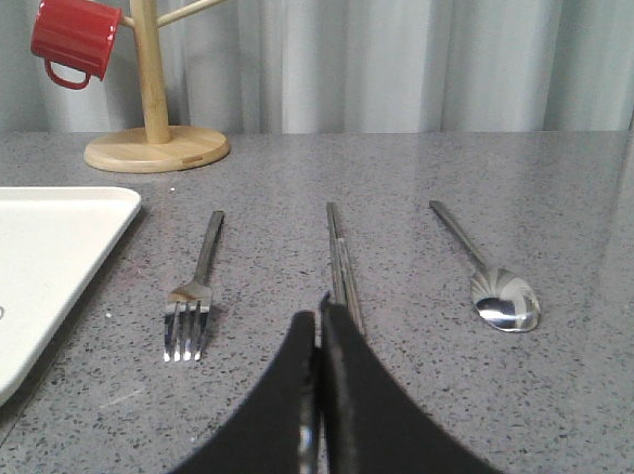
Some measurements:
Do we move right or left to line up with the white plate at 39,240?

Left

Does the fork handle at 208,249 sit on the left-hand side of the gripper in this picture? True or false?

True

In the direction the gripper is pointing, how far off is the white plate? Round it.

Approx. 25 cm

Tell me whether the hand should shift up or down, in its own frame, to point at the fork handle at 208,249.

Down

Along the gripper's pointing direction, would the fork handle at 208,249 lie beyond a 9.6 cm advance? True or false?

True

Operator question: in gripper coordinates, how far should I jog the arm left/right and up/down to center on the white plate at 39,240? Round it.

20 cm left, 9 cm down

